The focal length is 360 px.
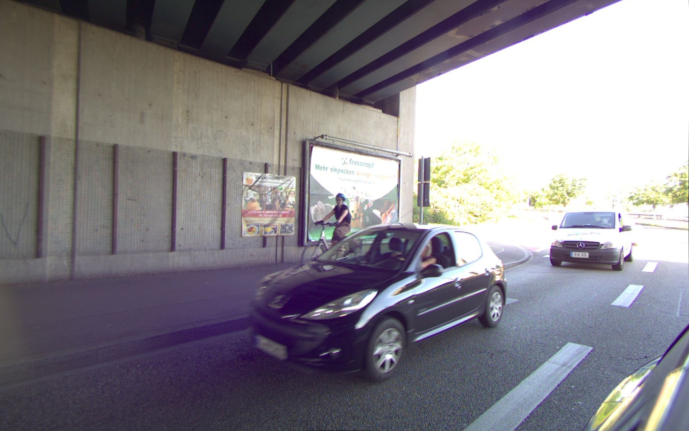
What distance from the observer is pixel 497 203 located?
51.4 metres

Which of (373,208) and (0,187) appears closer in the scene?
(0,187)

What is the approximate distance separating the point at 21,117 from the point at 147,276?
3.23m

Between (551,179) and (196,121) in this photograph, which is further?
(551,179)

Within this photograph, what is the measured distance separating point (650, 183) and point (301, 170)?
6839 cm

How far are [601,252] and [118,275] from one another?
41.4 feet

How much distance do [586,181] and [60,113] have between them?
191ft

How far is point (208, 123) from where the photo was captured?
786 cm

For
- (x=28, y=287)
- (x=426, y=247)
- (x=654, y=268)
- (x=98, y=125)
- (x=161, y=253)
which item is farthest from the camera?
(x=654, y=268)

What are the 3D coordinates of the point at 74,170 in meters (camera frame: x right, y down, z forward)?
(-4.73, -0.71, 6.35)

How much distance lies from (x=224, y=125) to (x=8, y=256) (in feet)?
14.5

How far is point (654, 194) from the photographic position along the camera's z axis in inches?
2186

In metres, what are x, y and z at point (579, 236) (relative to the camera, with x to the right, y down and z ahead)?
(7.49, 0.75, 11.13)

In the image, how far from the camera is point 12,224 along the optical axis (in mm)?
5811

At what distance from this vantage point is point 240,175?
27.3ft

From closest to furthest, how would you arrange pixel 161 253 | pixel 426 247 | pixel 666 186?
pixel 426 247, pixel 161 253, pixel 666 186

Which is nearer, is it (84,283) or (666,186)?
(84,283)

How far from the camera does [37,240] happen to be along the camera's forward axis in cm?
601

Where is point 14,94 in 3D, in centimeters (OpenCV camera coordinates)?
(-530, -183, 580)

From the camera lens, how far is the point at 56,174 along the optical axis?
20.3 ft

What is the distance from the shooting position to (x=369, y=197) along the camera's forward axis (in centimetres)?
1097

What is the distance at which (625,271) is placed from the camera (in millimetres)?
10165

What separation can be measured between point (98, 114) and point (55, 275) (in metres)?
2.85
